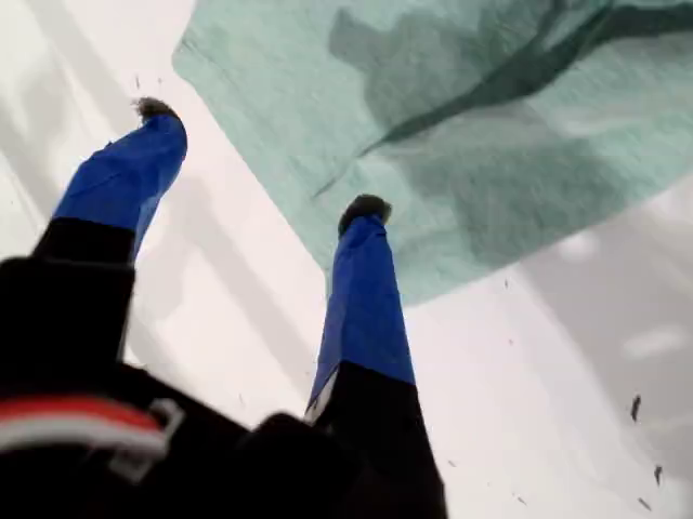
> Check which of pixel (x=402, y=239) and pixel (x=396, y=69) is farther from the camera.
The farther one is pixel (x=402, y=239).
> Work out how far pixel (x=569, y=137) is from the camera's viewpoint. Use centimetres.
The camera is 21.1 centimetres from pixel (x=569, y=137).
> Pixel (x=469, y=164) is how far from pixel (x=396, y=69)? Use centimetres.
roughly 5.3 centimetres
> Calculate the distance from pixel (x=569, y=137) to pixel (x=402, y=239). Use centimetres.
About 9.4 centimetres, straight-line.
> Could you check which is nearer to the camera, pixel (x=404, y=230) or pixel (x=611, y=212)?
Pixel (x=611, y=212), by the look of it.
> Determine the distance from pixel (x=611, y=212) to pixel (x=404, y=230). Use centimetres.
9.5 centimetres or so.
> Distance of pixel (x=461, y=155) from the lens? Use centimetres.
I'd say 23.9 centimetres.
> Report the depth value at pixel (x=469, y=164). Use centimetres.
The depth is 23.9 centimetres.
